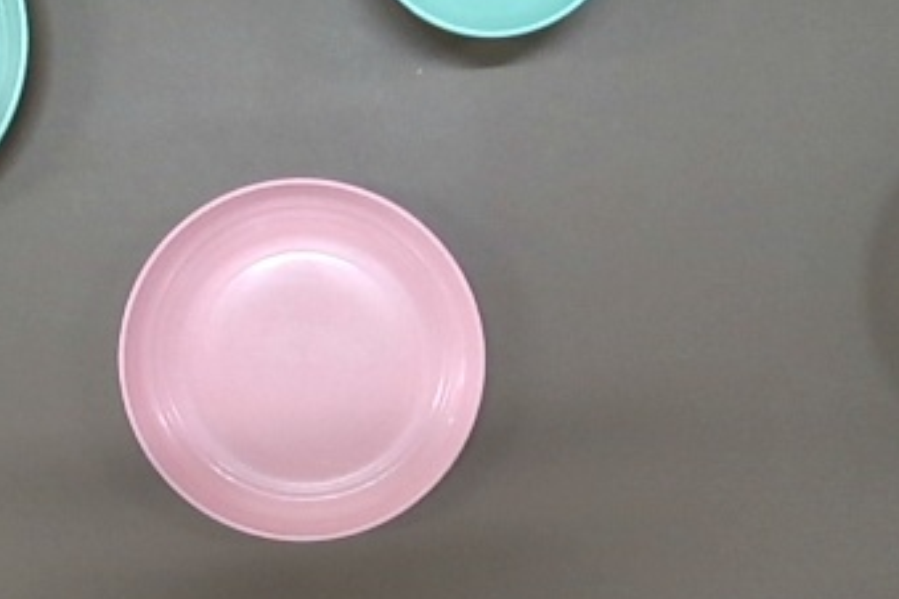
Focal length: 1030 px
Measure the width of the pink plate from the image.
about 19.7 cm
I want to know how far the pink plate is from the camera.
about 57.5 cm
